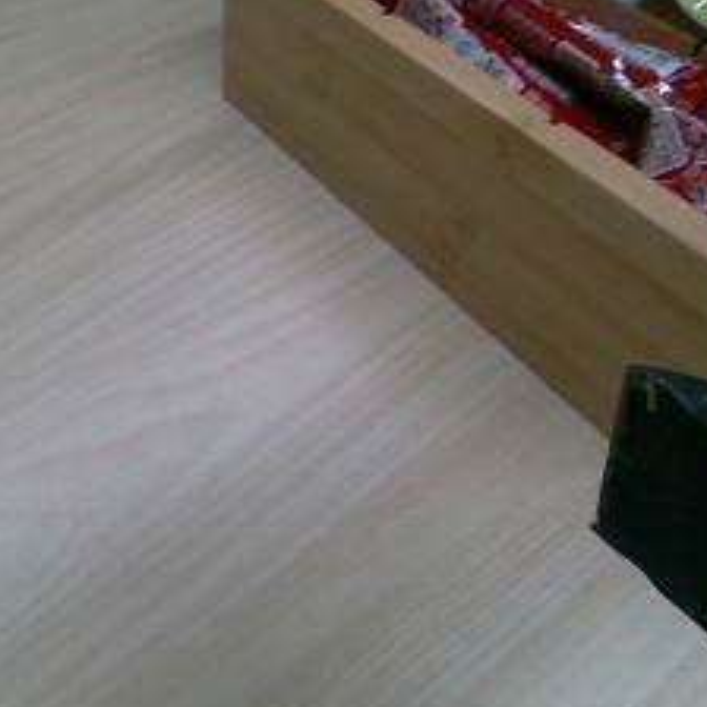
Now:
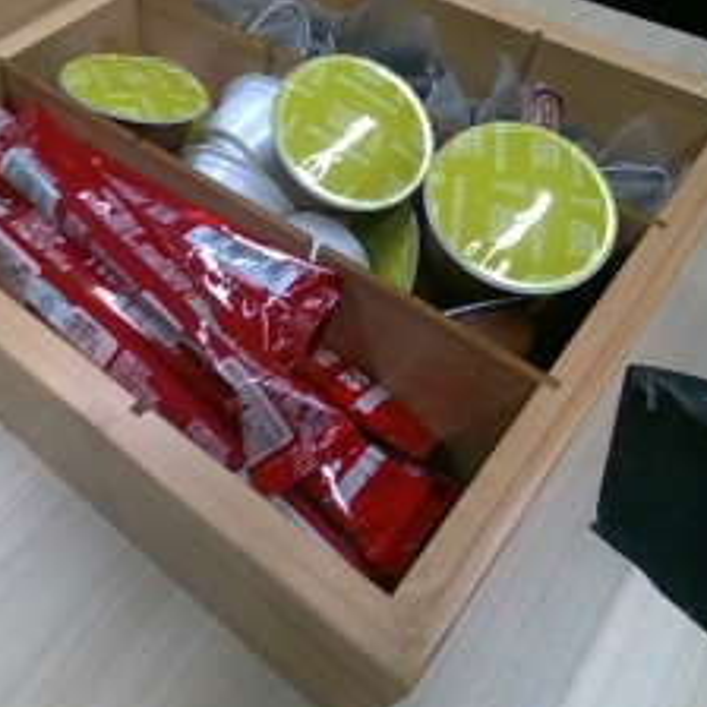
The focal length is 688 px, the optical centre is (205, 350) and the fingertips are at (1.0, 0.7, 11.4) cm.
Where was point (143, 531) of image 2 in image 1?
[486, 268]
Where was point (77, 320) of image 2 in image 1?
[490, 63]
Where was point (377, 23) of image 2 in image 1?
out of view
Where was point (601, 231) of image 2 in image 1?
out of view
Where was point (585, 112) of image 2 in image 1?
out of view
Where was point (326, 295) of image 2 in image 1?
[706, 84]
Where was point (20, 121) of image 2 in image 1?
out of view
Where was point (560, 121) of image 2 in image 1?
out of view
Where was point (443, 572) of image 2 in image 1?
out of view
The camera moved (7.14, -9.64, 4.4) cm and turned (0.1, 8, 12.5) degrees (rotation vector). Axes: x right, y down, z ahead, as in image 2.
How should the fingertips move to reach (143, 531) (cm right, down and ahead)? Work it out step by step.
Match in image 1: (486, 268)
Lens distortion: small
Without the rotation = (486, 268) rotated by (-0.1, -8, -12.5) degrees = (357, 227)
Disparity in y = 227 - 531 = -304 px
Pixels from centre = 227 - 350 = -123 px
Depth = (focal length * move down - pixels from centre * move ahead) / disparity = (688 * (-9.64) - (-123) * 4.4) / (-304) = (-6632.32 - (-541.2)) / (-304) = -6091.12 / (-304) = 20.0 cm
Right of the camera = (x - centre x) * depth / focal length = (143 - 205) * 20.0 / 688 = -1.8 cm
Down from the camera = (y - centre y) * depth / focal length = (531 - 350) * 20.0 / 688 = 5.3 cm
From the fingertips = (right, down, depth) - fingertips = (-1.8, 5.3, 20.0) - (1.0, 0.7, 11.4) = (-2.8, 4.6, 8.6) cm
Between the fingers? no
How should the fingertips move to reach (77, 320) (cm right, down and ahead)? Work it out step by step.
Match in image 1: (490, 63)
Lens distortion: small
Without the rotation = (490, 63) rotated by (-0.1, -8, -12.5) degrees = (319, 33)
Disparity in y = 33 - 320 = -287 px
Pixels from centre = 33 - 350 = -317 px
Depth = (focal length * move down - pixels from centre * move ahead) / disparity = (688 * (-9.64) - (-317) * 4.4) / (-287) = (-6632.32 - (-1394.8)) / (-287) = -5237.52 / (-287) = 18.2 cm
Right of the camera = (x - centre x) * depth / focal length = (77 - 205) * 18.2 / 688 = -3.4 cm
Down from the camera = (y - centre y) * depth / focal length = (320 - 350) * 18.2 / 688 = -0.8 cm
From the fingertips = (right, down, depth) - fingertips = (-3.4, -0.8, 18.2) - (1.0, 0.7, 11.4) = (-4.4, -1.5, 6.8) cm
Between the fingers? no
